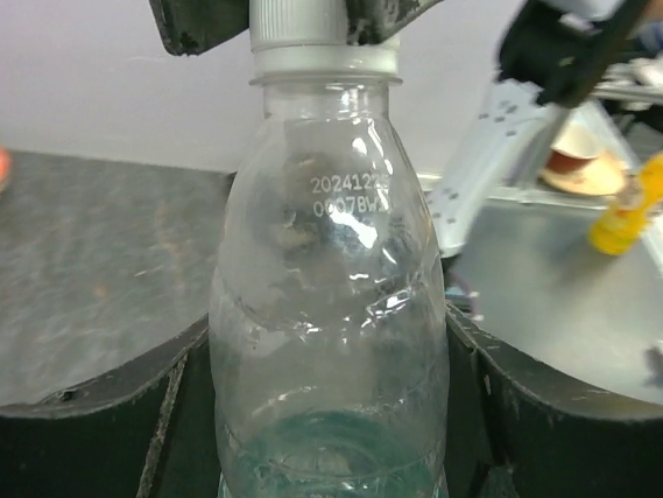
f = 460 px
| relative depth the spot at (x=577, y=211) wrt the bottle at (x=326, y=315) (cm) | 74.6 |
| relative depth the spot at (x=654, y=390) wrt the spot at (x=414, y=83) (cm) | -12.2 |
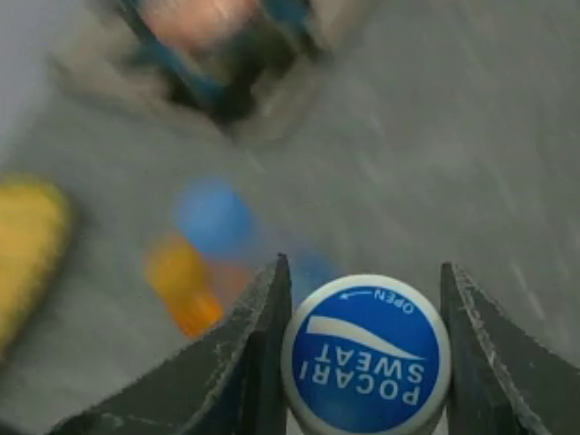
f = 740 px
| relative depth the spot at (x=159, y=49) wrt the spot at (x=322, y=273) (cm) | 34.9 |
